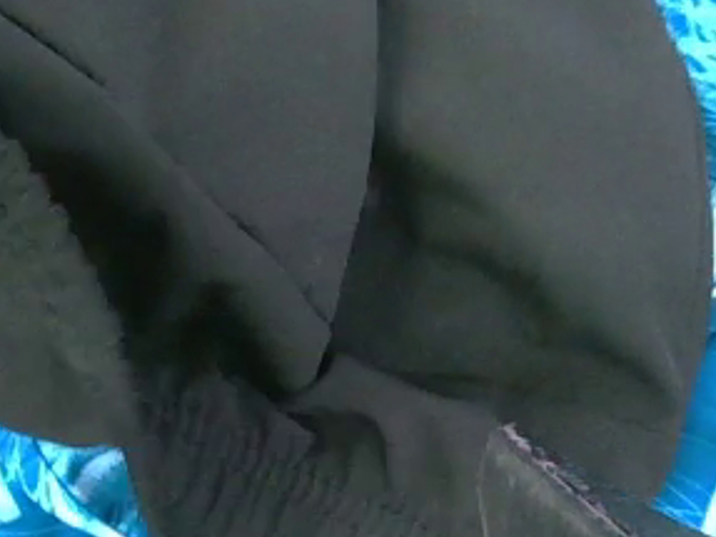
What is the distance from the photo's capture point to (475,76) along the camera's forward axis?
202 millimetres

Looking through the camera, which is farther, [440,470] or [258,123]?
[440,470]

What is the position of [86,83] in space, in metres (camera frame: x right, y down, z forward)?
(-0.044, -0.030, 0.158)

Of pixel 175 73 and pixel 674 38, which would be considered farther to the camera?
pixel 674 38

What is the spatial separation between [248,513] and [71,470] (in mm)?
59

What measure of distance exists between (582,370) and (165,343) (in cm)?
8.9

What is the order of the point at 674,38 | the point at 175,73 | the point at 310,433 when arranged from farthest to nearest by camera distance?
1. the point at 674,38
2. the point at 310,433
3. the point at 175,73

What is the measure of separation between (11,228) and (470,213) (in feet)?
0.33

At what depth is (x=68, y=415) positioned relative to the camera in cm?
21.0

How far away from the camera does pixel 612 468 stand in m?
0.22

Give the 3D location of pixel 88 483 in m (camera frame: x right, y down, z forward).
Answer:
(-0.067, 0.053, 0.237)

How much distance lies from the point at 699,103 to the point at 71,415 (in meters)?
0.15

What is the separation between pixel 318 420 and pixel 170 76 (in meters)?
0.07

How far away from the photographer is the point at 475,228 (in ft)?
0.67

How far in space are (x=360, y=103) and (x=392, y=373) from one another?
60 mm

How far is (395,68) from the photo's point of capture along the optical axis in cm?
19.8

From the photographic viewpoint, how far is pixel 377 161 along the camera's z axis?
0.665ft

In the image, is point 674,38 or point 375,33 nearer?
point 375,33

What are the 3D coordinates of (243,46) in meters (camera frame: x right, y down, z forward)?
(-0.021, -0.039, 0.176)

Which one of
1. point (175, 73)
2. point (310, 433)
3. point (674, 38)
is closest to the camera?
point (175, 73)

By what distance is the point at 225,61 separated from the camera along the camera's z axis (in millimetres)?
175

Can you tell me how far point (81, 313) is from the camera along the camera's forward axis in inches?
5.68

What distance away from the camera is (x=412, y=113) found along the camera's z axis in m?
0.20
